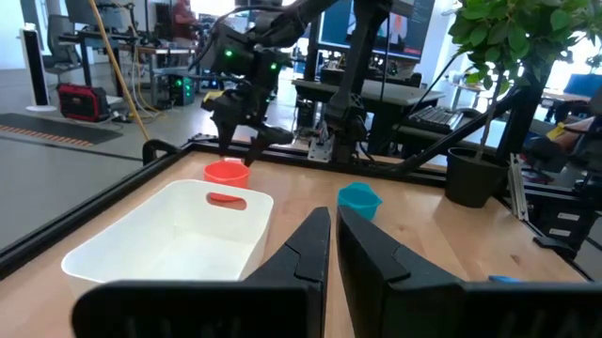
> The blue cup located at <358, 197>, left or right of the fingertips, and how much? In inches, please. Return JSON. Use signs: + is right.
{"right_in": 3.3}
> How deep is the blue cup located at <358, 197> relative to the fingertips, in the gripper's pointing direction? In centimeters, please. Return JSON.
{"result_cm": 38.9}
